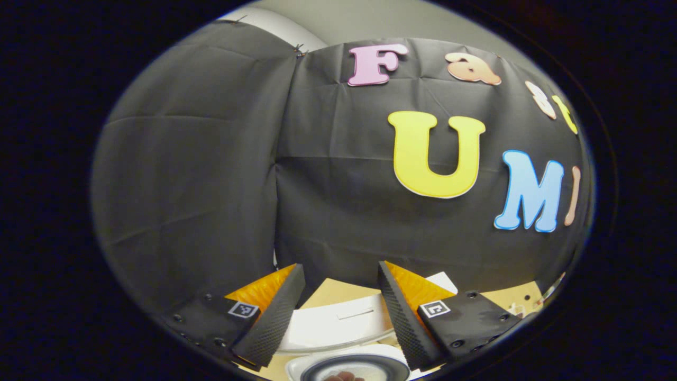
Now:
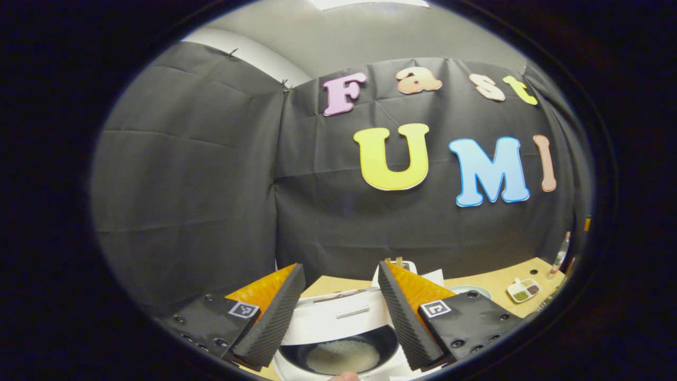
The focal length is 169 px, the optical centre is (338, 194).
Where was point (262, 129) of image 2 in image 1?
[265, 96]
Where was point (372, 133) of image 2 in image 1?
[413, 117]
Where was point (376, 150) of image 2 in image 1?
[417, 140]
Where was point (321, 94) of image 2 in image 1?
[346, 61]
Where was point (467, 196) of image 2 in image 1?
[506, 217]
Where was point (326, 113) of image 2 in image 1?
[351, 82]
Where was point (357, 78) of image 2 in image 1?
[396, 49]
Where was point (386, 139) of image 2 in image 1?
[431, 130]
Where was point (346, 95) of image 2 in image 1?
[379, 65]
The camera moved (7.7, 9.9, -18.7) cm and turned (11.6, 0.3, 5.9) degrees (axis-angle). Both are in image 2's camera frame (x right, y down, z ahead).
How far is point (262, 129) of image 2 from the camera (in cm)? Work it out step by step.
Same point in image 1: (265, 96)
Lens distortion: too large to triangulate
Estimated depth ≈ 85.7 cm
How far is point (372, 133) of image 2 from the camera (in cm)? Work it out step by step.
Same point in image 1: (413, 117)
Lens distortion: too large to triangulate
Estimated depth ≈ 74.5 cm
